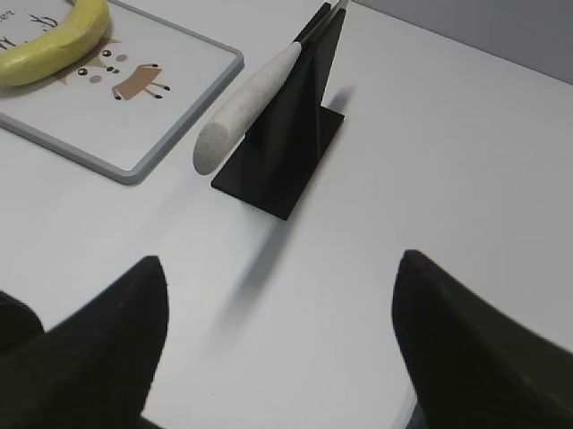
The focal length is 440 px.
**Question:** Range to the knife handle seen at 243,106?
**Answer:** 26.0 centimeters

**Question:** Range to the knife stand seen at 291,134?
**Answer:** 39.6 centimeters

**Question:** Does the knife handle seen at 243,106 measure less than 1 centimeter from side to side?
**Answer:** No

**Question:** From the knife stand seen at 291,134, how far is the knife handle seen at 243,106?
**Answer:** 13.9 centimeters

